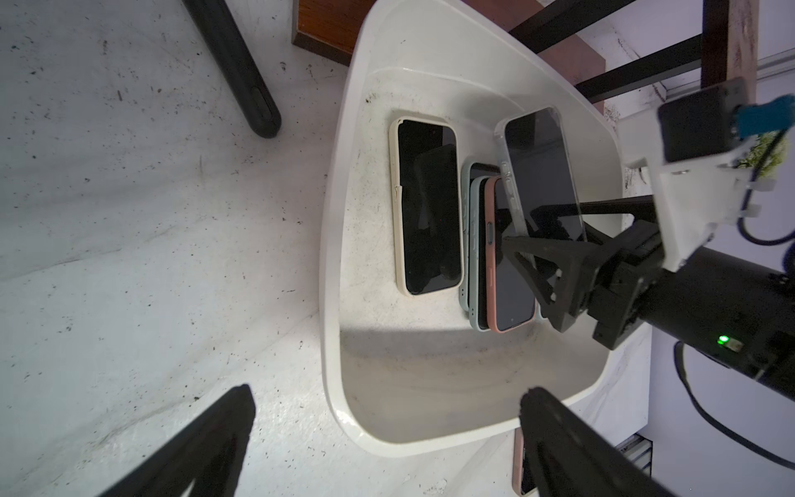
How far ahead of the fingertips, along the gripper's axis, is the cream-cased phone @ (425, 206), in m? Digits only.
0.187

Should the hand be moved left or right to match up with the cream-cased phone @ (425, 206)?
right

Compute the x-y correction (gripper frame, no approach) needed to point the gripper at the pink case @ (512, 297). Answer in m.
right 0.130 and down 0.095

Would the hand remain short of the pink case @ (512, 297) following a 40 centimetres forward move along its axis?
No

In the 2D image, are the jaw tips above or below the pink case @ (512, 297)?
Below

